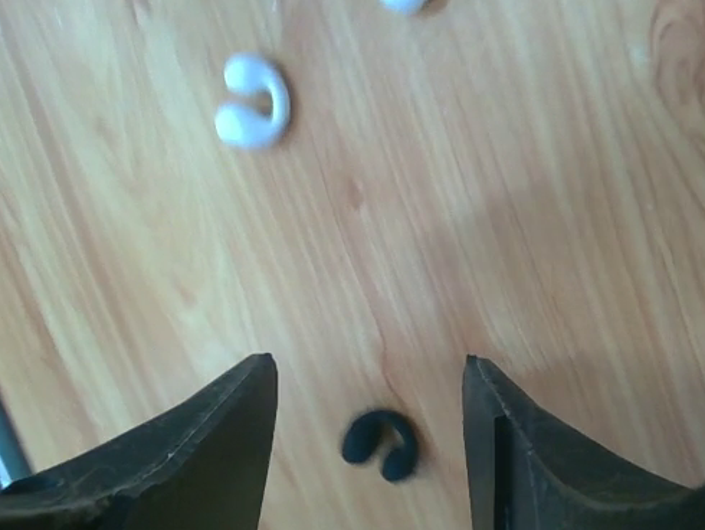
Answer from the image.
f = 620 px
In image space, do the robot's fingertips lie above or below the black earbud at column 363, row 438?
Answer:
above
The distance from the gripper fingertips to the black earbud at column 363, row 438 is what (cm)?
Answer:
7.2
